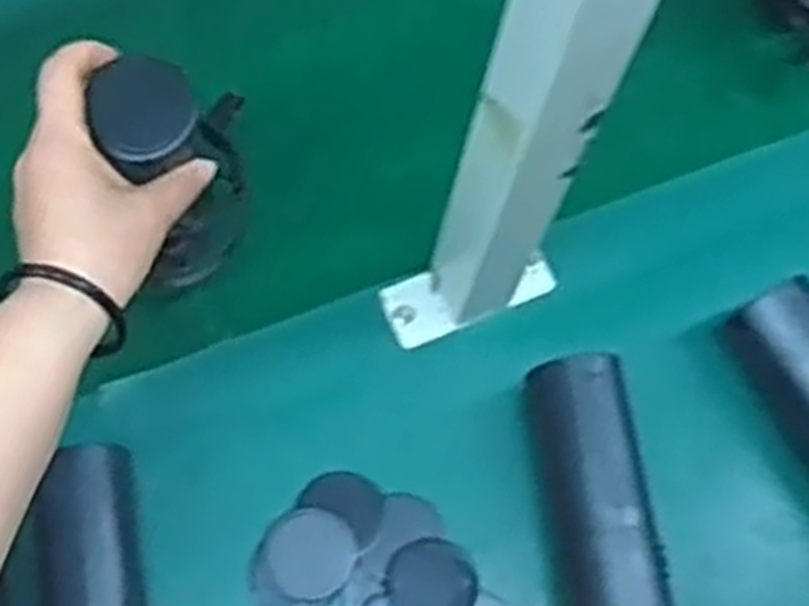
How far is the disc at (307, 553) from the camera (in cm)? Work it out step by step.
Edges: (256, 557), (358, 557)
True span ≈ 5.7 cm
Span in the image = 358 − 256 = 102 px
Focal length ≈ 1240 px
Distance = focal length × true span ÷ span in the image = 1240 × 5.7 ÷ 102 = 69.3 cm
